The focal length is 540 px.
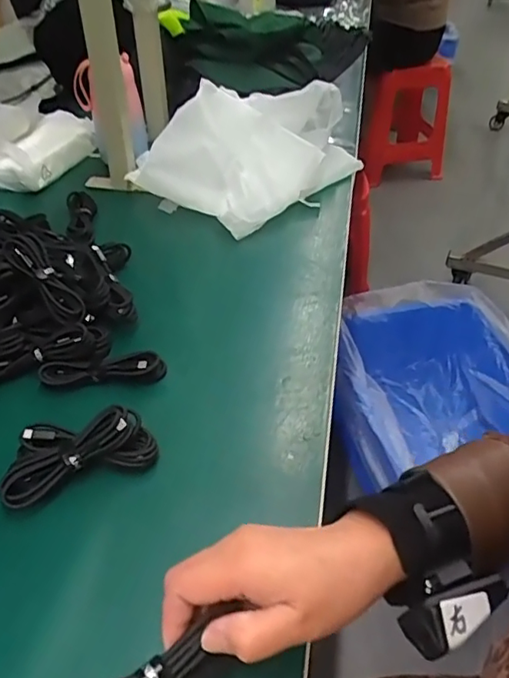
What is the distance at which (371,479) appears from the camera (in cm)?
110.2

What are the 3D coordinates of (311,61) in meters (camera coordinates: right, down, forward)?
(0.108, -0.523, 1.016)

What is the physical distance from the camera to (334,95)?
789mm

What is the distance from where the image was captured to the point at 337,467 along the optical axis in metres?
1.269

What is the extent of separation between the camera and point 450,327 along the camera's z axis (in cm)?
143.6

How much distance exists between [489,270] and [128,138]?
1.318 metres

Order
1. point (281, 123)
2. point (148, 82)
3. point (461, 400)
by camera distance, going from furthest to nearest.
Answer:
point (461, 400), point (148, 82), point (281, 123)

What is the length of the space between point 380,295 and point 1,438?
3.485 ft

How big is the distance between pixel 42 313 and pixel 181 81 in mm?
519

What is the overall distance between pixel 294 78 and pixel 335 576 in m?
0.943

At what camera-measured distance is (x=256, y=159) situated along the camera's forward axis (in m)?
0.723

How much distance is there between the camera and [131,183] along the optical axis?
2.482ft

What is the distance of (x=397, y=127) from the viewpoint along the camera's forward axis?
2232 millimetres

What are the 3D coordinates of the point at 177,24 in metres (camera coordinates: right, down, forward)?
(-0.137, -0.566, 0.967)

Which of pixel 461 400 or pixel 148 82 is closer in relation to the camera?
pixel 148 82

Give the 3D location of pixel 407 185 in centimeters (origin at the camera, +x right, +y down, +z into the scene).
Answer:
(73.2, -73.2, 256.9)

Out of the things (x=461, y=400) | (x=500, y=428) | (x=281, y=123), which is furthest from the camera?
(x=461, y=400)

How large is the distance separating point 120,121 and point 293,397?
1.517ft

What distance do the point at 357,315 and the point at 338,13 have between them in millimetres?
748

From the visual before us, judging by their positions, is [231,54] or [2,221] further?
[231,54]

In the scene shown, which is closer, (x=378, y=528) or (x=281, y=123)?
(x=378, y=528)

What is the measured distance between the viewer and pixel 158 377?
0.525 m

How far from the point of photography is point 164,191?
717 mm
